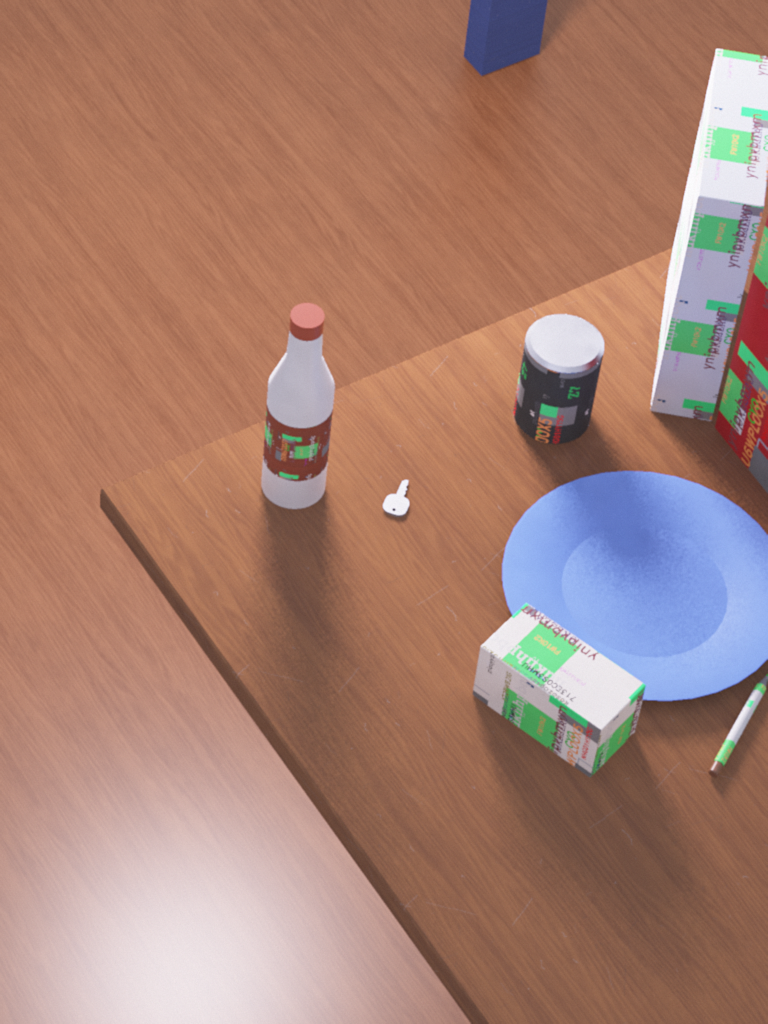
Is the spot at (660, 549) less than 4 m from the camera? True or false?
True.
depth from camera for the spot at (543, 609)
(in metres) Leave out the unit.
2.71
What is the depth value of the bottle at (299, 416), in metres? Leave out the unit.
2.67
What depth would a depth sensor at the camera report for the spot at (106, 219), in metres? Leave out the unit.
4.27
